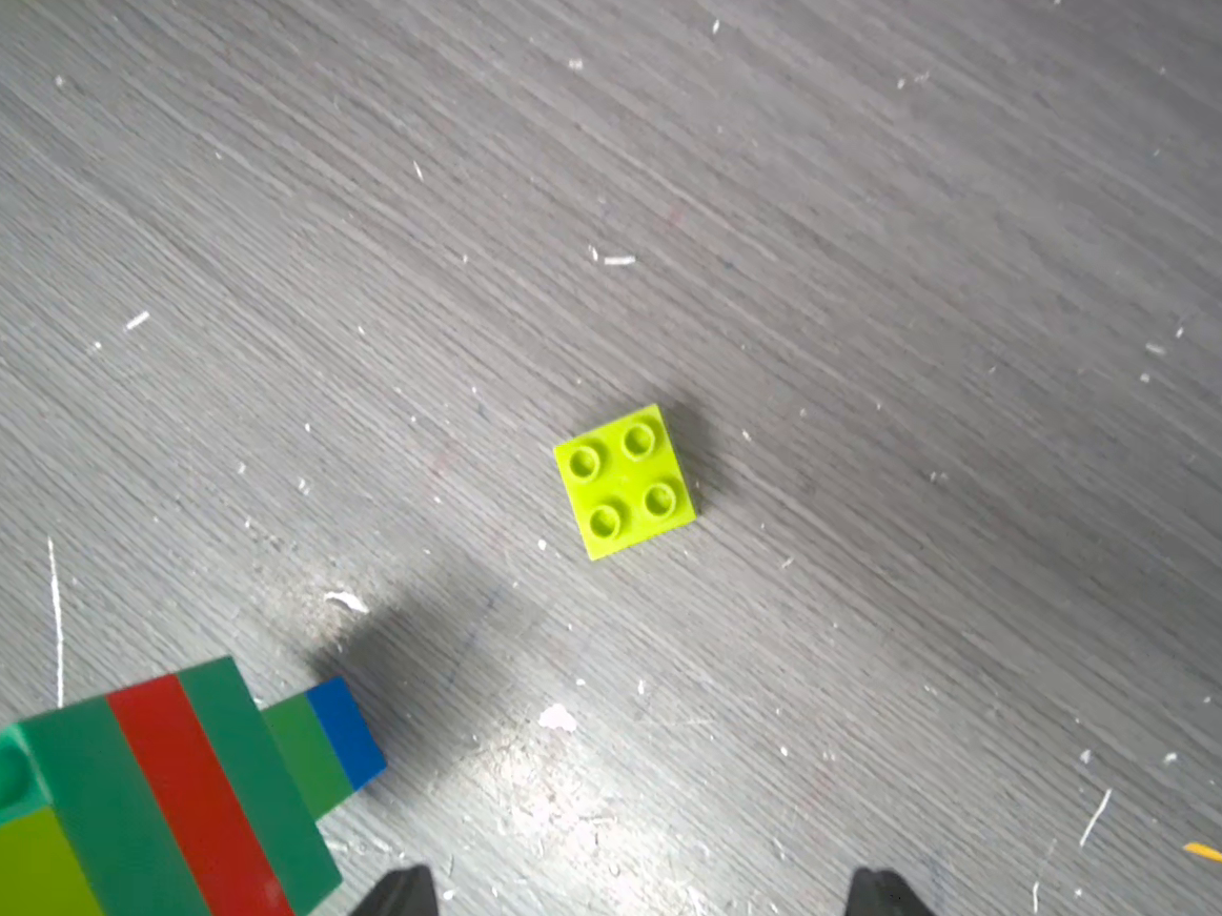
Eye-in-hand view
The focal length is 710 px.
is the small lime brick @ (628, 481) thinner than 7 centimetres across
yes
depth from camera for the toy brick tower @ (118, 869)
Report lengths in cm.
approx. 13.2 centimetres
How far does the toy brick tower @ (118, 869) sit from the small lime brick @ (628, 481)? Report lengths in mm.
approx. 131 millimetres
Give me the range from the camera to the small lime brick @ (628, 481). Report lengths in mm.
approx. 193 millimetres
